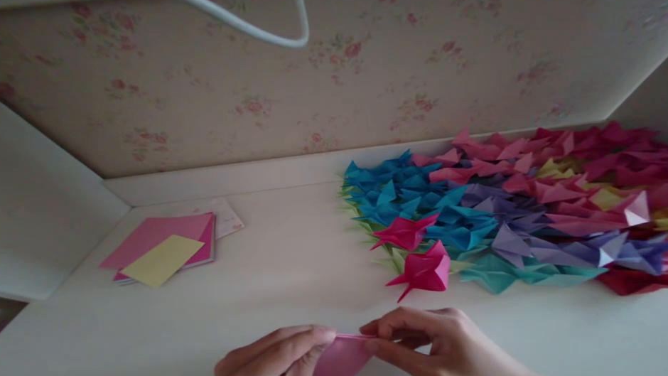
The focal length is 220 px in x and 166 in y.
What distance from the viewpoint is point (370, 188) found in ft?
1.51

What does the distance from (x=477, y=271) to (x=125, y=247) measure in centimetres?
60.7

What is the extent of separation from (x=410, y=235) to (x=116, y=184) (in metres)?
0.68

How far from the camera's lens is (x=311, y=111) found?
46.9 cm

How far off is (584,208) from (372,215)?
30.8cm

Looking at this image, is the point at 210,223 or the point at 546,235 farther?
the point at 210,223

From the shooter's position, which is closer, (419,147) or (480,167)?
(480,167)

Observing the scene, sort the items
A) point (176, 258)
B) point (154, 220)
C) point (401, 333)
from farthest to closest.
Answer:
point (154, 220), point (176, 258), point (401, 333)

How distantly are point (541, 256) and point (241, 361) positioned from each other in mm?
377

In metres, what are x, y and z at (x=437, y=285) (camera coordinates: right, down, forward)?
(0.129, 0.159, 0.255)

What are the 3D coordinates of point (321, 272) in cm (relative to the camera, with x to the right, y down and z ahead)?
(-1.8, 17.2, 32.0)

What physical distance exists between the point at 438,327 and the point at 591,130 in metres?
0.61

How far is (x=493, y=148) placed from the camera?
18.17 inches

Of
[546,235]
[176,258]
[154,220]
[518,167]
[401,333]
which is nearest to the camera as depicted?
[401,333]

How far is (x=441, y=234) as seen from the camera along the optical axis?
31.2cm

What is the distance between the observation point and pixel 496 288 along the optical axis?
0.904 ft

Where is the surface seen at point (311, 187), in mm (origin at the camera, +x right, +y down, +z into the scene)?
(-52, -1, 520)

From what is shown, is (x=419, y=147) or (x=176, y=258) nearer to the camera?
(x=176, y=258)

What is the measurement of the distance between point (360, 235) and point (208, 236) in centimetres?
29.0

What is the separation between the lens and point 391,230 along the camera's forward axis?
0.33 m

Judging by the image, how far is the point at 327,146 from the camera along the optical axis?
20.75 inches

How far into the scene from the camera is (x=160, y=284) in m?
0.33

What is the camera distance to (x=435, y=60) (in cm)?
42.9
